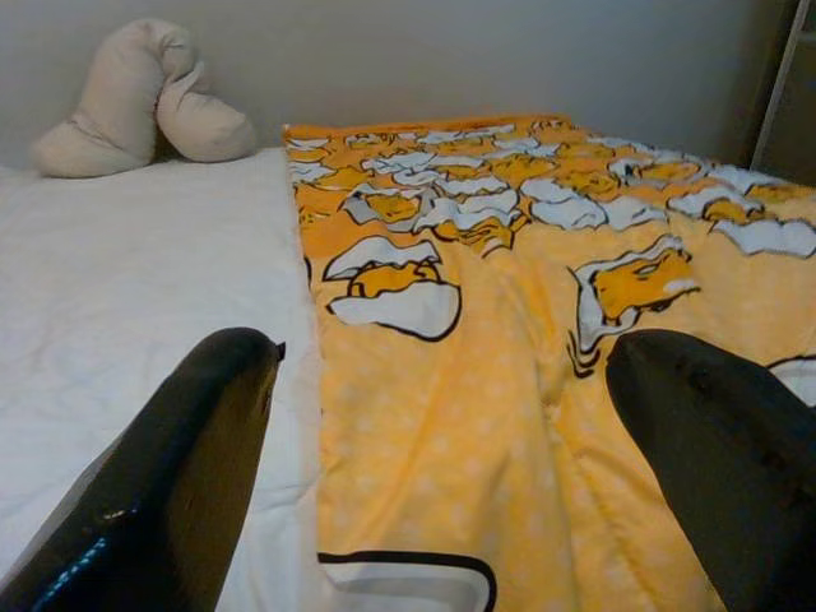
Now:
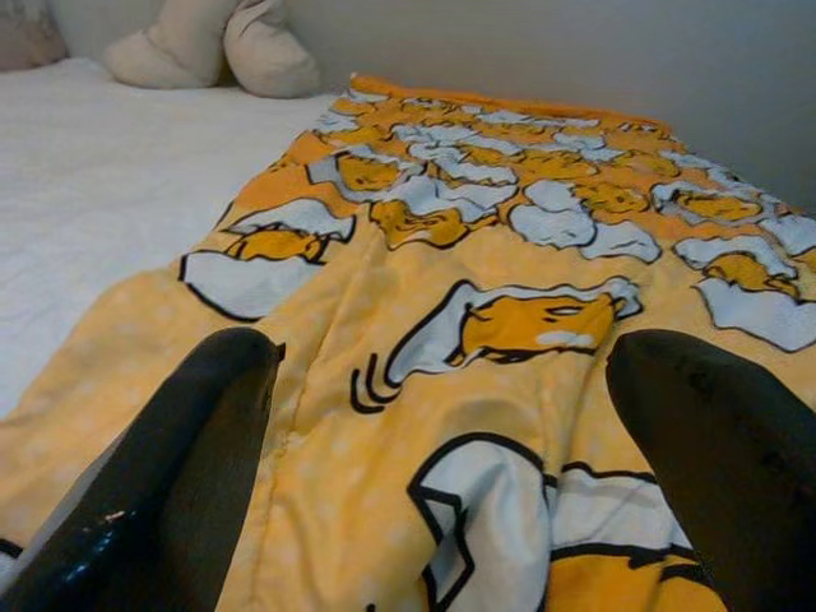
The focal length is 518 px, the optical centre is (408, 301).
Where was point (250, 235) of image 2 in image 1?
[356, 277]
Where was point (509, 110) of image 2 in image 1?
[436, 130]
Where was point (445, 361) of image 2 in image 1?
[606, 325]
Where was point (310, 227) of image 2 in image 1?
[396, 259]
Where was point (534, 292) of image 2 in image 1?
[612, 263]
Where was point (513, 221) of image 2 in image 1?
[539, 216]
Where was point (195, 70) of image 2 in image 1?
[135, 151]
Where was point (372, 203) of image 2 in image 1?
[432, 227]
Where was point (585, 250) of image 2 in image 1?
[611, 225]
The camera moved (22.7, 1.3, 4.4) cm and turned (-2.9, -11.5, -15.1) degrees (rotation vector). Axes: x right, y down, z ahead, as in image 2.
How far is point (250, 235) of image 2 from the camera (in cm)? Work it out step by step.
In image 1: (356, 277)
Lens distortion: small
Without the rotation = (356, 277) rotated by (2.9, 11.5, 15.1) degrees = (471, 252)
Shift in x = 471 - 250 = 221 px
Pixels from centre = 471 - 408 = 63 px
Depth = (focal length * move right - pixels from centre * move ahead) / shift = (518 * 22.7 - 63 * 4.4) / 221 = (11758.6 - 277.2) / 221 = 11481.4 / 221 = 52.0 cm
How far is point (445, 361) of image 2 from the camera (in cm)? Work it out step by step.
In image 1: (606, 325)
Lens distortion: small
Without the rotation = (606, 325) rotated by (2.9, 11.5, 15.1) degrees = (723, 370)
Shift in x = 723 - 445 = 278 px
Pixels from centre = 723 - 408 = 315 px
Depth = (focal length * move right - pixels from centre * move ahead) / shift = (518 * 22.7 - 315 * 4.4) / 278 = (11758.6 - 1386) / 278 = 10372.6 / 278 = 37.3 cm
